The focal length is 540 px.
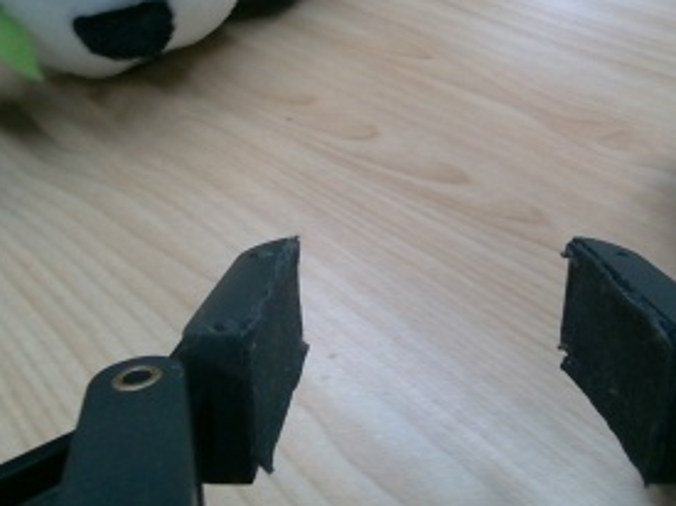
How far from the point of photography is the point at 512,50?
267 millimetres

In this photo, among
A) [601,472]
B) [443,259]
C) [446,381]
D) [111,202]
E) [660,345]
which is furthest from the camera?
[111,202]

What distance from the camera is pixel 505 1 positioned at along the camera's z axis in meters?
0.298

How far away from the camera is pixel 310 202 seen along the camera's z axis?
22.1 centimetres

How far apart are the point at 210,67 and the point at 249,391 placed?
0.852 ft

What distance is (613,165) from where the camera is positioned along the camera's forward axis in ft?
0.685

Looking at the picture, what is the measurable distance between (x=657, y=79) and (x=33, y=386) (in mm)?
287

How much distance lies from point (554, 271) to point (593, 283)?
0.107m

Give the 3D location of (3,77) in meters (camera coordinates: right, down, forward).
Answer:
(-0.186, -0.099, 0.316)

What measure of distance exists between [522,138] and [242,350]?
0.193 m

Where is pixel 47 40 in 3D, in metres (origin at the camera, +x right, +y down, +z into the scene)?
(-0.126, -0.093, 0.244)

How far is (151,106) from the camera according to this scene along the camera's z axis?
10.98 inches

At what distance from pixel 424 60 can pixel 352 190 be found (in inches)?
3.84

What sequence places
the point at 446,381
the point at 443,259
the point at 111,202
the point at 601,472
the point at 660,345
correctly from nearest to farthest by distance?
the point at 660,345
the point at 601,472
the point at 446,381
the point at 443,259
the point at 111,202

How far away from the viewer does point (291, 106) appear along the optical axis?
263 millimetres

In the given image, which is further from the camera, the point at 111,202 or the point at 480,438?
the point at 111,202

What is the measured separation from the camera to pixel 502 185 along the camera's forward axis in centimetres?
21.1

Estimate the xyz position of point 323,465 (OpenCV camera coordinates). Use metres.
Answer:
(-0.004, 0.061, 0.156)

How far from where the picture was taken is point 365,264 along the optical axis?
19.7 centimetres

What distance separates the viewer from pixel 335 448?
15.8 cm

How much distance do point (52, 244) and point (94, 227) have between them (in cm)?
1.7

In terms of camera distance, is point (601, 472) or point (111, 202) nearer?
point (601, 472)

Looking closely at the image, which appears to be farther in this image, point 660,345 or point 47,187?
point 47,187
